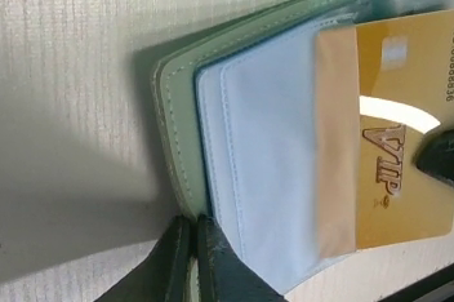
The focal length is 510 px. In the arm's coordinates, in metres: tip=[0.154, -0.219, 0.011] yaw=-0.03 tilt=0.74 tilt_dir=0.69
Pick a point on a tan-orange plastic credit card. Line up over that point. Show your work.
Tan-orange plastic credit card: pixel (392, 76)
Going straight down, the gripper lands at: (186, 220)
Error right in the image ≈ 0.066 m
Error up in the image ≈ 0.038 m
Image right, in the arm's axes = (cos(yaw), sin(yaw)) = (cos(-0.03), sin(-0.03)) = (1.000, -0.030)
Image up, in the arm's axes = (-sin(yaw), cos(yaw)) = (0.030, 1.000)
Move = error right × image right + error up × image up = 0.066 × (1.000, -0.030) + 0.038 × (0.030, 1.000) = (0.067, 0.036) m
New position = tip + move = (0.154, -0.219) + (0.067, 0.036) = (0.221, -0.183) m
Distance to move = √(0.067² + 0.036²) = 0.076 m
Lined up already (within 0.02 m)? 0.076 ≥ 0.02, so no
